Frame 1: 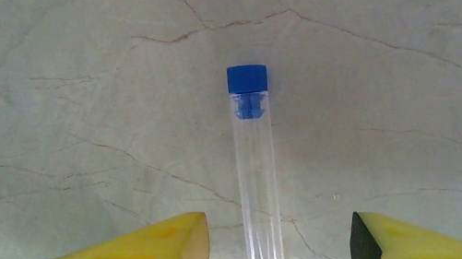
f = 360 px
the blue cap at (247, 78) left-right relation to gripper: Left
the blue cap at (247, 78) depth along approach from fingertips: 5.8 centimetres
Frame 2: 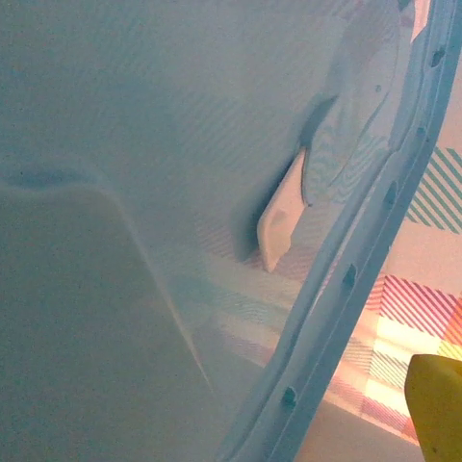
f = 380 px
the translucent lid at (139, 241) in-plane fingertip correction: Left 2.7 centimetres, up 3.0 centimetres
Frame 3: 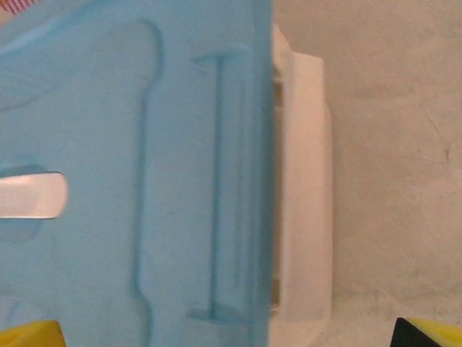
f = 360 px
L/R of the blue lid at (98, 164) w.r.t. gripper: Left
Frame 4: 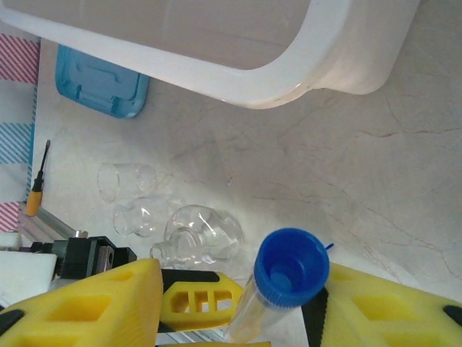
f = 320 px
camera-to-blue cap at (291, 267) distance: 7.2 centimetres
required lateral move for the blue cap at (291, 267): Right
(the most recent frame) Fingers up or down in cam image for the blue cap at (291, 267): Up
